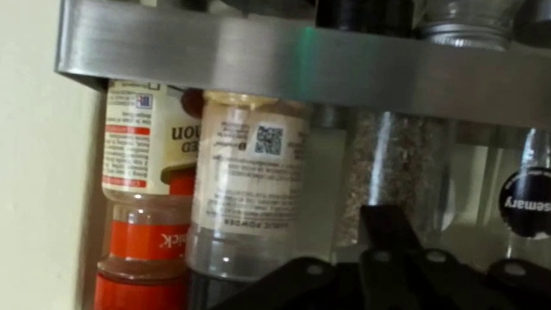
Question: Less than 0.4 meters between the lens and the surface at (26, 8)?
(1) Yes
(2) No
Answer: 1

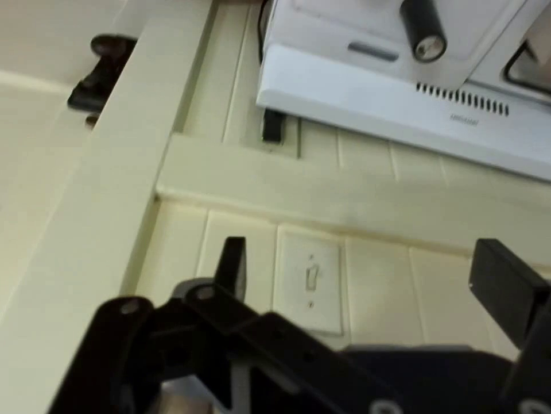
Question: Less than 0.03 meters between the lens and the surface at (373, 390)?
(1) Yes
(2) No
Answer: 2

